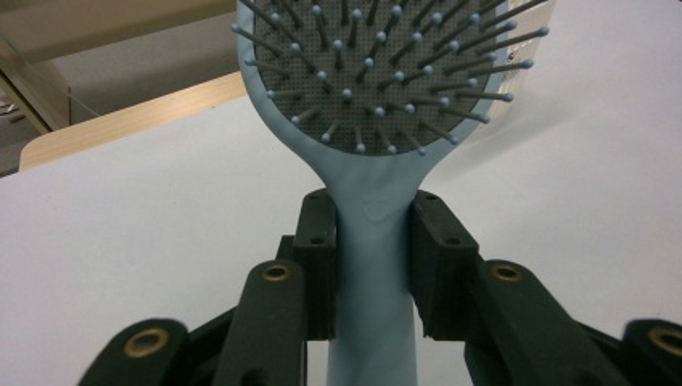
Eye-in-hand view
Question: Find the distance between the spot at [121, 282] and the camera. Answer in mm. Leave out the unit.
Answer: 227

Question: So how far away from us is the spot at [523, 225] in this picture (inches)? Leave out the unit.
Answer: 9.5

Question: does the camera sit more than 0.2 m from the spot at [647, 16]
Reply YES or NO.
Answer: YES

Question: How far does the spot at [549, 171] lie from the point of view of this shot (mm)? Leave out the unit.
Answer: 277

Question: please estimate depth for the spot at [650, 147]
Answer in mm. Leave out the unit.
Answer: 289

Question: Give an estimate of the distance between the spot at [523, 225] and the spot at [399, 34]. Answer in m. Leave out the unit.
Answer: 0.206

